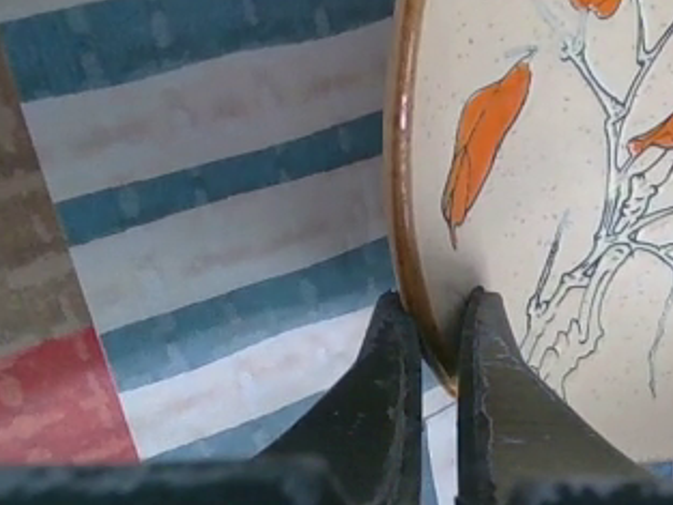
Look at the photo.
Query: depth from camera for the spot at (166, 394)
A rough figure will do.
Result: 6 in.
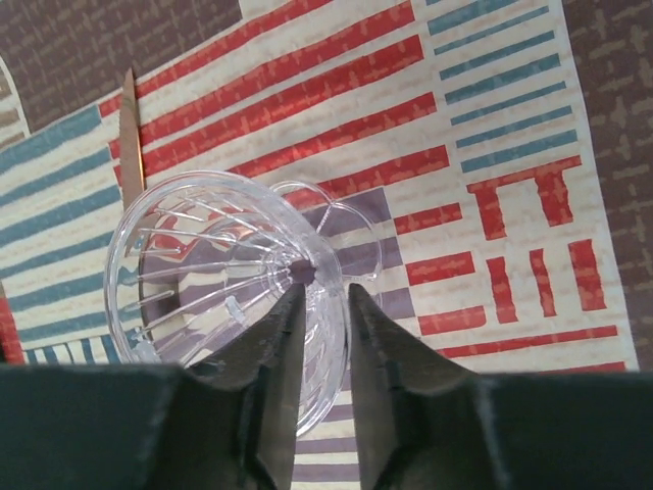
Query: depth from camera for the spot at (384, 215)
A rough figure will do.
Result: 8 in.
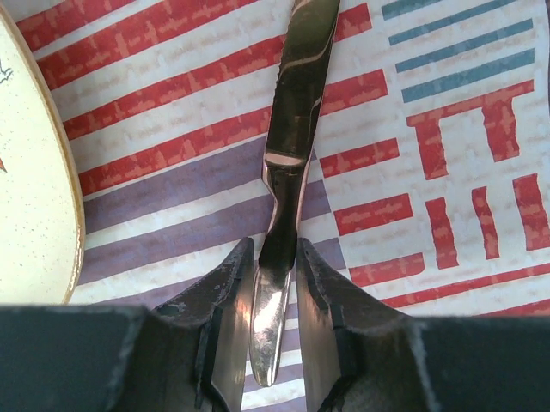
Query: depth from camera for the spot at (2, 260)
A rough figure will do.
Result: 6 in.
